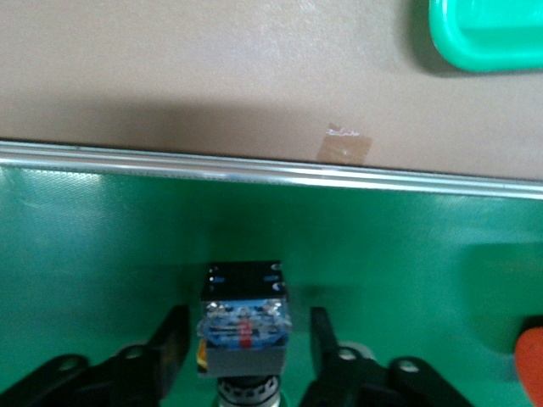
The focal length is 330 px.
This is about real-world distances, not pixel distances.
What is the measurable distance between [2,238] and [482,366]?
0.250 metres

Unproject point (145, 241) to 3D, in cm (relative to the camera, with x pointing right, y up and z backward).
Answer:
(-5.6, -1.6, -14.3)

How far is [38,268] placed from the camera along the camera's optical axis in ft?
0.475

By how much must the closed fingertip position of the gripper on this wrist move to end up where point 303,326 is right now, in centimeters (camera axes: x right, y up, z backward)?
(2.6, -0.3, -0.3)

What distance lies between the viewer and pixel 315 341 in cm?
13.5

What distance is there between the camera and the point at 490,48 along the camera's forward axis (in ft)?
0.534

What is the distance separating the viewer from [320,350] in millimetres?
123

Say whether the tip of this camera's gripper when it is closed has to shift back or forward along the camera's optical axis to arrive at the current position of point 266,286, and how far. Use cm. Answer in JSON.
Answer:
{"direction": "back", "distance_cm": 3.0}

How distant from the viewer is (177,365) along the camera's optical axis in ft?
0.455

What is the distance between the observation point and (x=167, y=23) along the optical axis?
0.551 ft

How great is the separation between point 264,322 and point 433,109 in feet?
0.511

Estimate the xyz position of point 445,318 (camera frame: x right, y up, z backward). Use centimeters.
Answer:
(8.9, -5.9, -16.8)

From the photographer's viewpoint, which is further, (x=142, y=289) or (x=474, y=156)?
(x=474, y=156)

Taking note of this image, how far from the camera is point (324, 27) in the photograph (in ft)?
0.566

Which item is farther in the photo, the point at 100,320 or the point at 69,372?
the point at 100,320

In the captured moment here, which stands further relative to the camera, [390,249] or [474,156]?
[474,156]

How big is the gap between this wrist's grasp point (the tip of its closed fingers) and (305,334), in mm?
28

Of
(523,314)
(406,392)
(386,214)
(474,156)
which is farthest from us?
(474,156)

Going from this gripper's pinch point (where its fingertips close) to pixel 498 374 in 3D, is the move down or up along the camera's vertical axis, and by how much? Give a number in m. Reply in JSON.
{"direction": "down", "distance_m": 0.038}

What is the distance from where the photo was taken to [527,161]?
8.21 inches

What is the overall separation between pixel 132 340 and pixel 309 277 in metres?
0.094

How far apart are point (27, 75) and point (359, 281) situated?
0.202 metres

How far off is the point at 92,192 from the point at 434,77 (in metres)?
0.186

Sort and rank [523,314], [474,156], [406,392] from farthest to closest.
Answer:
[474,156] → [523,314] → [406,392]

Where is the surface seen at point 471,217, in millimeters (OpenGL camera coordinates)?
(88, -6, -145)

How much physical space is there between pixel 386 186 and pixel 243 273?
7.1cm

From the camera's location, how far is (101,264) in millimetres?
146
